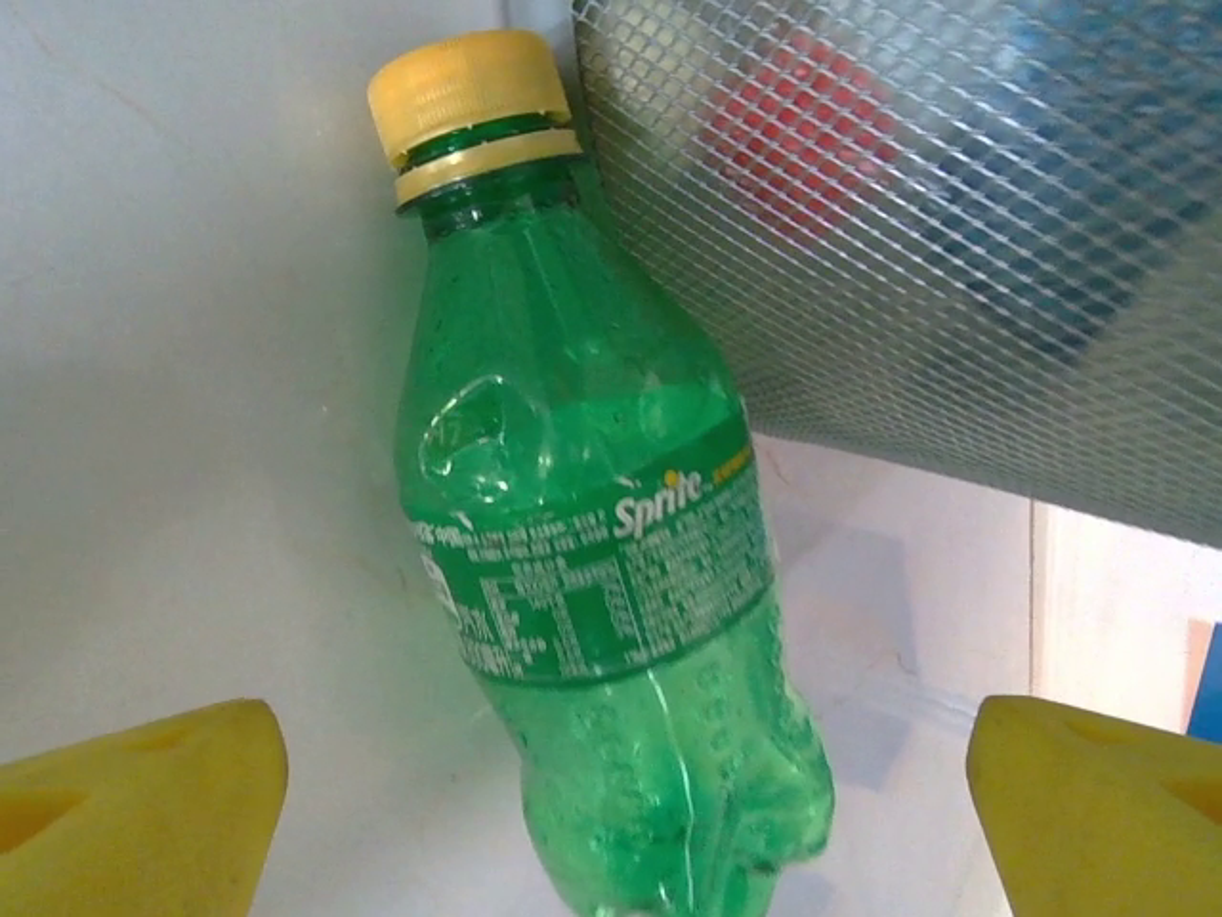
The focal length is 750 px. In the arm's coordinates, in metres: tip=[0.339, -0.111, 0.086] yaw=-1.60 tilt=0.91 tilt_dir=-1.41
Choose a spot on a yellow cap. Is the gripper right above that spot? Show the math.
Yellow cap: pixel (478, 77)
Where the gripper would land: (335, 591)
Error right in the picture ≈ 0.017 m
Error up in the picture ≈ 0.082 m
Picture right, in the arm's axes = (cos(yaw), sin(yaw)) = (cos(-1.60), sin(-1.60)) = (-0.029, -1.000)
Picture up, in the arm's axes = (-sin(yaw), cos(yaw)) = (1.000, -0.029)
Move = error right × picture right + error up × picture up = 0.017 × (-0.029, -1.000) + 0.082 × (1.000, -0.029) = (0.082, -0.019) m
New position = tip + move = (0.339, -0.111) + (0.082, -0.019) = (0.421, -0.130) m
Length of the move = √(0.082² + (-0.019)²) = 0.084 m
Lined up (within 0.02 m)? 0.084 ≥ 0.02, so no
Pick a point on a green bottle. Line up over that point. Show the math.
Green bottle: pixel (575, 459)
Where the gripper would land: (335, 591)
Error right in the picture ≈ 0.013 m
Error up in the picture ≈ 0.029 m
Picture right, in the arm's axes = (cos(yaw), sin(yaw)) = (cos(-1.60), sin(-1.60)) = (-0.029, -1.000)
Picture up, in the arm's axes = (-sin(yaw), cos(yaw)) = (1.000, -0.029)
Move = error right × picture right + error up × picture up = 0.013 × (-0.029, -1.000) + 0.029 × (1.000, -0.029) = (0.029, -0.014) m
New position = tip + move = (0.339, -0.111) + (0.029, -0.014) = (0.368, -0.125) m
Length of the move = √(0.029² + (-0.014)²) = 0.032 m
Already lined up (within 0.02 m)? 0.032 ≥ 0.02, so no
